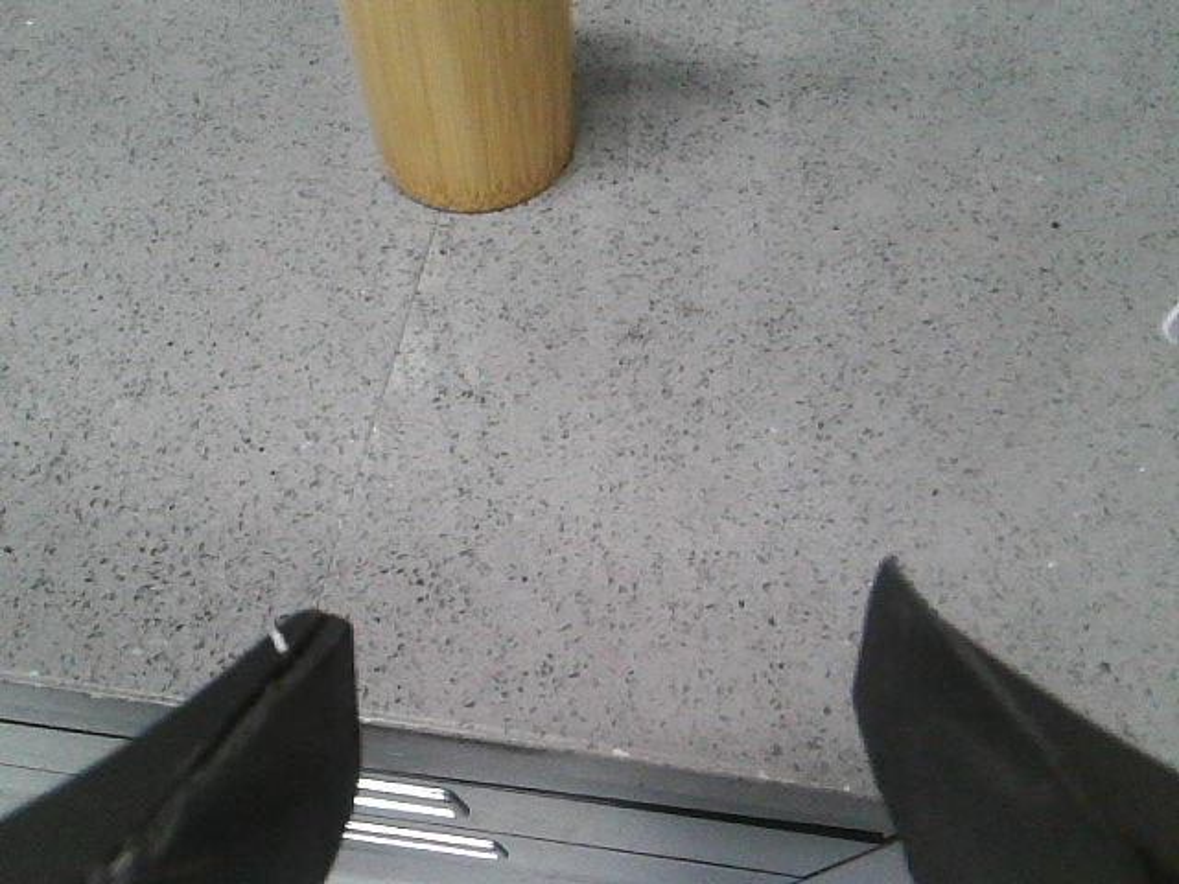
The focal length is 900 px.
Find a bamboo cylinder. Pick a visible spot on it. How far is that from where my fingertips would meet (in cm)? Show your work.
Where the fingertips would meet: pixel (606, 669), depth ~ 11.7 cm
Bamboo cylinder: pixel (465, 78), depth ~ 30.6 cm
Ahead = object depth - fingertip depth = 30.6 - 11.7 = 18.9 cm
Right of the fingertips ~ -4.3 cm
Down from the fingertips ~ -14.7 cm
Total distance = sqrt(ahead**2 + right**2 + down**2) = sqrt(18.9**2 + (-4.3)**2 + (-14.7)**2) = 24.3 cm
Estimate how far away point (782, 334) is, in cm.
32.7
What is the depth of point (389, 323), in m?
0.332
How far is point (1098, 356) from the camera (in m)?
0.319
